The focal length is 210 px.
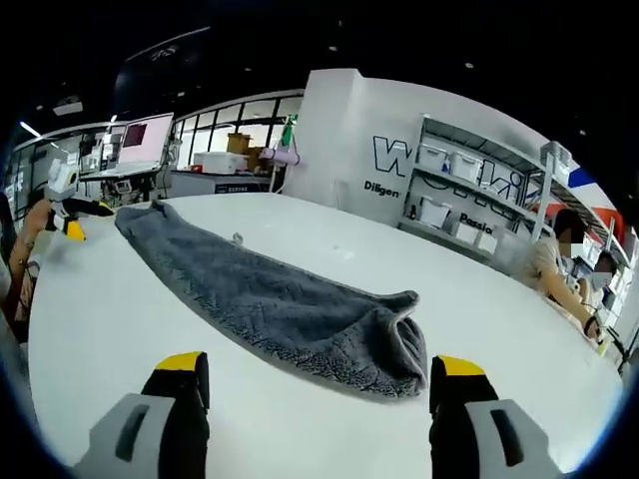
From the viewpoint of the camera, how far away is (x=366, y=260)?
1.558 ft

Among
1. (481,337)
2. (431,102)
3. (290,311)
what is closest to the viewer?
(290,311)

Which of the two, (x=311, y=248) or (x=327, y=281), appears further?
(x=311, y=248)

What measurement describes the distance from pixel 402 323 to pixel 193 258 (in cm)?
30.9

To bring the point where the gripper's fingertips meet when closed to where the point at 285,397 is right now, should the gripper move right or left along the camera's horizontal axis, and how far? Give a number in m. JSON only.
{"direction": "left", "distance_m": 0.040}

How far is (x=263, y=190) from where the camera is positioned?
2.639 metres

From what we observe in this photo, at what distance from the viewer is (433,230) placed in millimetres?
1841

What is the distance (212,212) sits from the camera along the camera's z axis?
587 mm

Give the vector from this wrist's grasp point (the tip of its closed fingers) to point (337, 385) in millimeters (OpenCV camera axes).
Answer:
(5, 61, 36)

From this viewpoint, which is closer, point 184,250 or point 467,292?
point 184,250

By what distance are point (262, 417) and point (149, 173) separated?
0.977 meters

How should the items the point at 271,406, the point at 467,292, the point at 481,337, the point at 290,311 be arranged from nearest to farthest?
the point at 271,406 < the point at 290,311 < the point at 481,337 < the point at 467,292

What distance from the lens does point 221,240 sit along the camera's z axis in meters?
0.357

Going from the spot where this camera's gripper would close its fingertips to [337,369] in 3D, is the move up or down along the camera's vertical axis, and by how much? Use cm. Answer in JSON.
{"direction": "down", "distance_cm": 4.3}

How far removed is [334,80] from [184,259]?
3.091 m

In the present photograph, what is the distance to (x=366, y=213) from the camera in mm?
2682

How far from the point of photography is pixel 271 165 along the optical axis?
2562mm

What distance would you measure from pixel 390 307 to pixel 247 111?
4930 millimetres

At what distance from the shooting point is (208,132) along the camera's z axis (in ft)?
13.960

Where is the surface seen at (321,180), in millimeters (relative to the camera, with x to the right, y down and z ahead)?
(26, -1006, 2678)

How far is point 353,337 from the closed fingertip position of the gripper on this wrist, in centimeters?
7.4

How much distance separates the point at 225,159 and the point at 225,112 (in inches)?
133.43

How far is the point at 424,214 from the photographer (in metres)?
1.978

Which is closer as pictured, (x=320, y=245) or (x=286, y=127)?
(x=320, y=245)

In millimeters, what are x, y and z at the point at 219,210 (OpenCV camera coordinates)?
(-330, -150, 624)

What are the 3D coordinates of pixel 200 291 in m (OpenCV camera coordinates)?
(-0.137, 0.041, 0.212)

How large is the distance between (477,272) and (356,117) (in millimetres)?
2538
